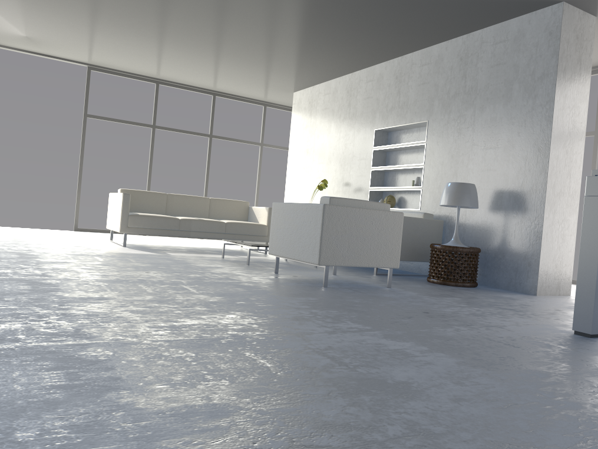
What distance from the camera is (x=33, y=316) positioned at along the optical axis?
2.04 meters

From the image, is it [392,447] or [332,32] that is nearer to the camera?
[392,447]

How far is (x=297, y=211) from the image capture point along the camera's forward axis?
3999mm

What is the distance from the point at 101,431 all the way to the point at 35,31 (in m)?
6.73

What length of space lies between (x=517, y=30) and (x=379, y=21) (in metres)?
1.30

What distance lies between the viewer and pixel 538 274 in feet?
14.5

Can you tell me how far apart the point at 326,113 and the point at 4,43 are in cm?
449

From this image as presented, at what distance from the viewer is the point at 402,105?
6.11 metres

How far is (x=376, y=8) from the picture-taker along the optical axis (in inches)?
193

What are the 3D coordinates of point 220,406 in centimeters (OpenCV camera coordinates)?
(-19, 44, 126)

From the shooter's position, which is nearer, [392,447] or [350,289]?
[392,447]

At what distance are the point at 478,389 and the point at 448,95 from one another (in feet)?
14.6

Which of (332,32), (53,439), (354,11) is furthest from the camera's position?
(332,32)

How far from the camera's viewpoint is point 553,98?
443 centimetres

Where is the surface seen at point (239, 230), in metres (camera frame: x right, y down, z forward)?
(-0.73, 0.07, 6.40)

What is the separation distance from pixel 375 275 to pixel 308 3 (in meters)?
2.64

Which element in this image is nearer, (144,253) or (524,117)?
(524,117)

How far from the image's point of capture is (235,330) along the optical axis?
6.85 feet

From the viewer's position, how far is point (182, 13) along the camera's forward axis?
5.43 m

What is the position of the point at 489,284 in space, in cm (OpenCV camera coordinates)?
(177, 56, 485)

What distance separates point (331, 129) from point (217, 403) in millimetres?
6381

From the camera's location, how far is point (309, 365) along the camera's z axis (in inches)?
66.2

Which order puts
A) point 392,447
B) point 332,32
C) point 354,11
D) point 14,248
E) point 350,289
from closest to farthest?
point 392,447
point 350,289
point 14,248
point 354,11
point 332,32
